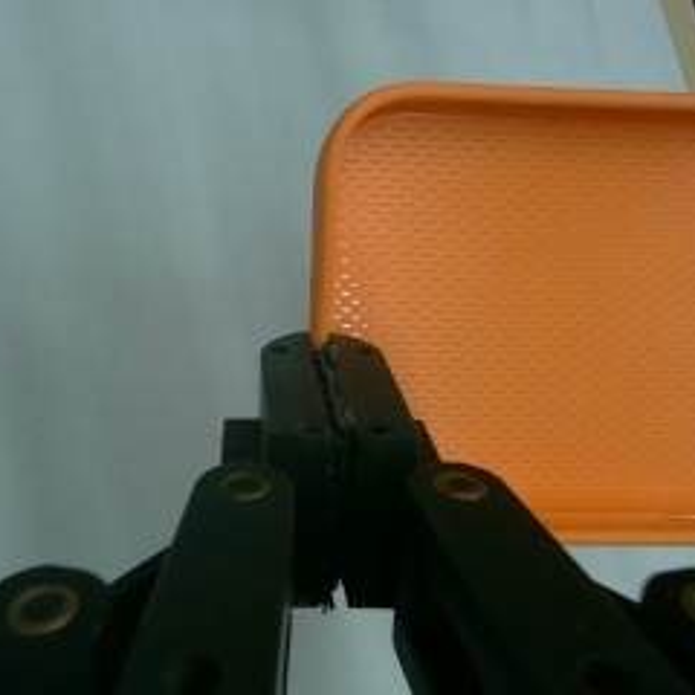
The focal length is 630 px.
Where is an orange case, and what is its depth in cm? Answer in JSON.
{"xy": [597, 250], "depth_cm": 9.4}
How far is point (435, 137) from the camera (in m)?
0.089
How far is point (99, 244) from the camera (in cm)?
18.5
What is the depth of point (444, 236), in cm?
9.2
